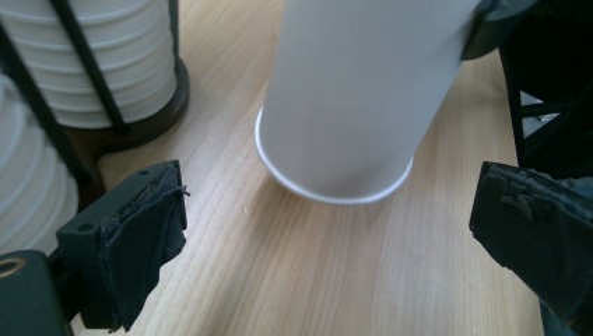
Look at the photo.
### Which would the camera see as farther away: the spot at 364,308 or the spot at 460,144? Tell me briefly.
It's the spot at 460,144.

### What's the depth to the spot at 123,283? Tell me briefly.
Looks like 6.5 centimetres.

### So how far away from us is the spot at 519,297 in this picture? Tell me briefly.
I'd estimate 20.3 centimetres.

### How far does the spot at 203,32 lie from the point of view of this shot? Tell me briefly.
About 26.8 centimetres from the camera.

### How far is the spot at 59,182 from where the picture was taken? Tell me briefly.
Looks like 13.9 centimetres.

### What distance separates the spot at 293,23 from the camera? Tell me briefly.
About 10.2 centimetres.

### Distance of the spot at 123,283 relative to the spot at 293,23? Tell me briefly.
I get 9.0 centimetres.

